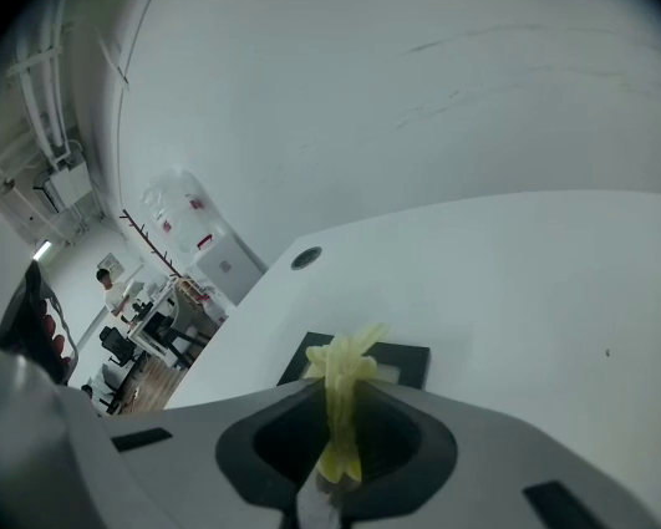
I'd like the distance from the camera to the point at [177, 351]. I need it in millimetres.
1109 millimetres
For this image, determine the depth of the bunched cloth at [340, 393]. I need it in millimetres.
93 millimetres
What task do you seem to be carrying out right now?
I seem to be handling a soft yellow item with my gripper over a white table.
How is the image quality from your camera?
Wide-angle distortion, slightly soft, dim at the corners
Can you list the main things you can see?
White table, yellow item, dark square object, chairs, desk, person
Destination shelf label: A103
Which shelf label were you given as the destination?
A103
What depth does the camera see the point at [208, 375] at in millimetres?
230 millimetres
